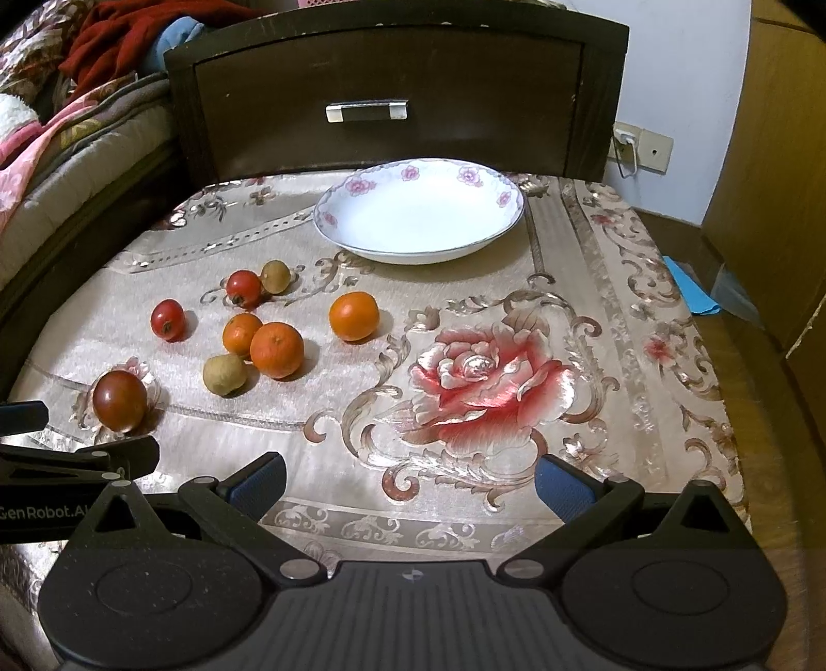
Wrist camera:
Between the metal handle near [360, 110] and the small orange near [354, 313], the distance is 26 centimeters.
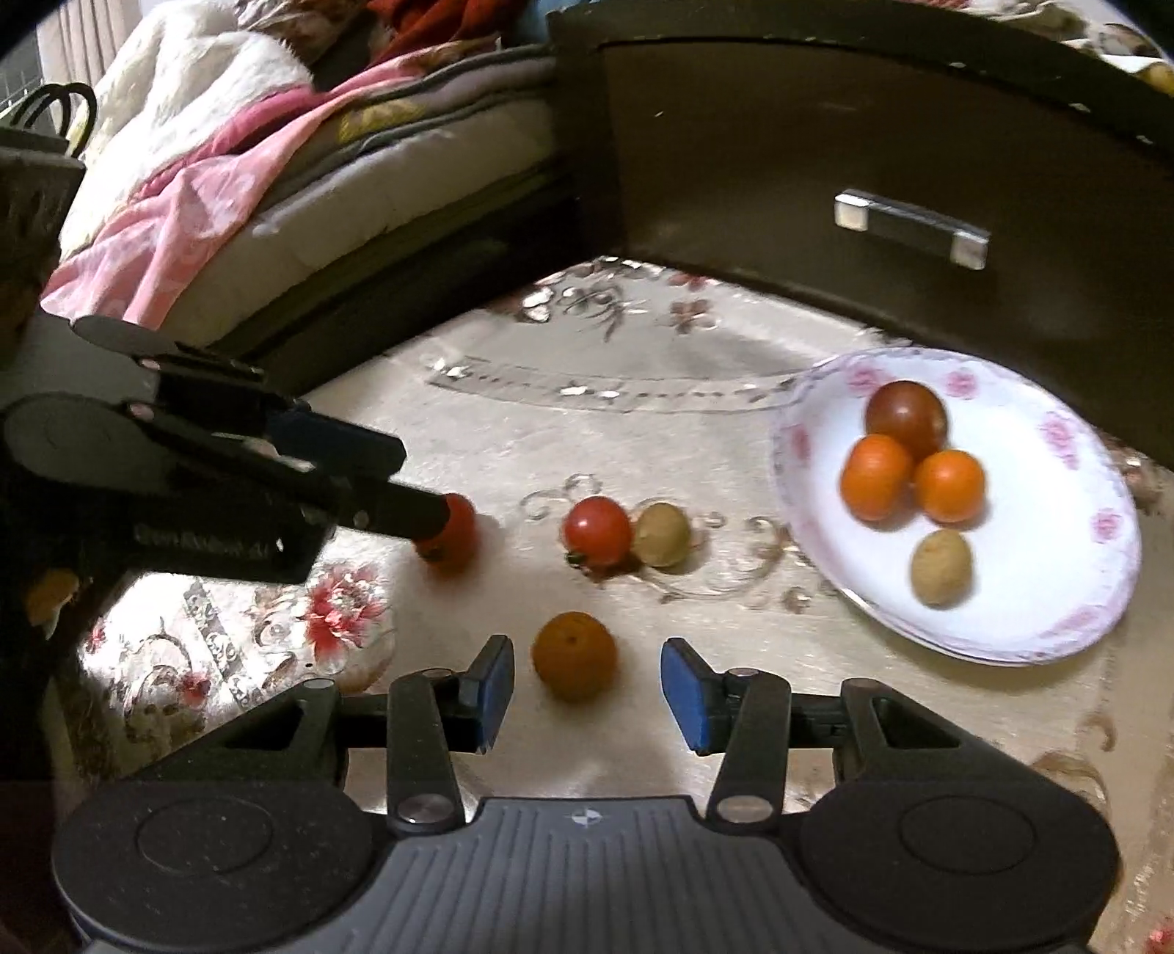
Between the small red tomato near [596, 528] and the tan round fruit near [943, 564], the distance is 14 centimeters.
